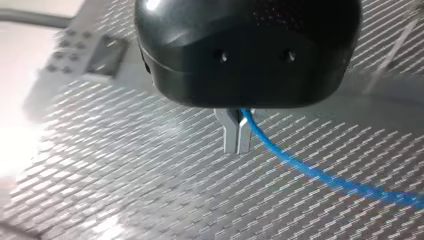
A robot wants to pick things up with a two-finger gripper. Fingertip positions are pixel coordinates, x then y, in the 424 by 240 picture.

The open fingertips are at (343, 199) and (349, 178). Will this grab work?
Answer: No

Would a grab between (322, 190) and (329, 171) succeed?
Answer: Yes

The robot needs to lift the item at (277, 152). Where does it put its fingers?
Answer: [[306, 183], [313, 163]]

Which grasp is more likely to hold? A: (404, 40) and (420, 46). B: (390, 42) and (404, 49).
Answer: B

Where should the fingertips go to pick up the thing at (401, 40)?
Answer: [[389, 42], [405, 50]]

